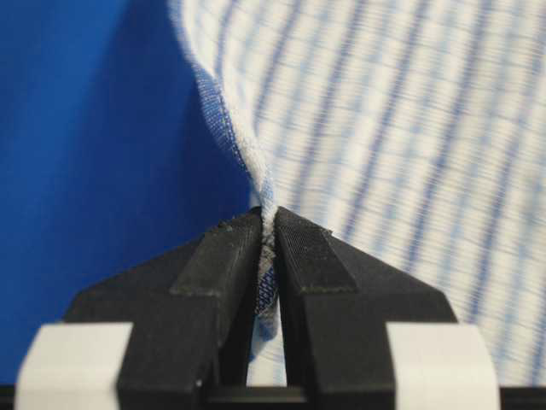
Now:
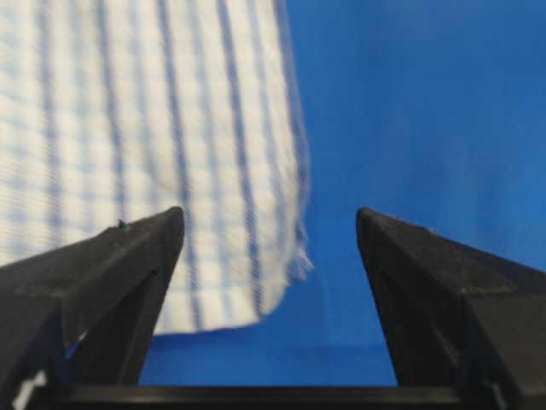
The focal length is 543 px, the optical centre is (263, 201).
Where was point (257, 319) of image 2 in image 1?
out of view
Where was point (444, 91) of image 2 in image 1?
out of view
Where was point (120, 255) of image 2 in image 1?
on the gripper
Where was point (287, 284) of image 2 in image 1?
out of view
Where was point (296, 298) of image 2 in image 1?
out of view
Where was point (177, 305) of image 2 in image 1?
out of view
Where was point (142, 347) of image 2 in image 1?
on the gripper
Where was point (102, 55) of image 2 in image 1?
out of view
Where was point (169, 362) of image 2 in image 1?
out of view
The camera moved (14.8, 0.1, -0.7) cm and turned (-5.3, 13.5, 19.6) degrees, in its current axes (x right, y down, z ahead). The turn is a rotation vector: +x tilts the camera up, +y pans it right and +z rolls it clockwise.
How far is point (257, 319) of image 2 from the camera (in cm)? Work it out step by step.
In image 1: out of view, so can't triangulate
Estimated depth ≈ 23.4 cm
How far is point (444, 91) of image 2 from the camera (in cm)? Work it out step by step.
In image 1: out of view, so can't triangulate
Estimated depth ≈ 26.7 cm
